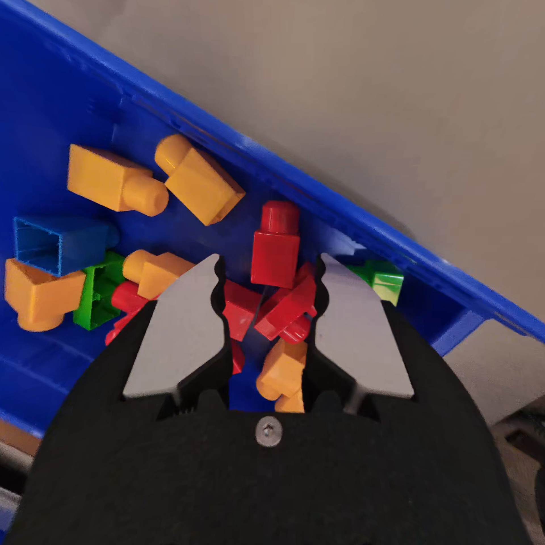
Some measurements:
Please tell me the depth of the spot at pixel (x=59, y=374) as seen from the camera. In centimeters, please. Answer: 17 centimeters or so.
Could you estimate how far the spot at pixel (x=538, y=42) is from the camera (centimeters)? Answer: 13 centimeters.
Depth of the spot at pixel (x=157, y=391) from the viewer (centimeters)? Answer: Maybe 6 centimeters.
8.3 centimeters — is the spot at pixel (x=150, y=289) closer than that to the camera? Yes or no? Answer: no
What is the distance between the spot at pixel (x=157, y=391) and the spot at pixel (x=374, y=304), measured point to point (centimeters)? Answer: I get 8 centimeters.
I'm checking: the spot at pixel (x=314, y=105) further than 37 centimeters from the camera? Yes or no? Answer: no
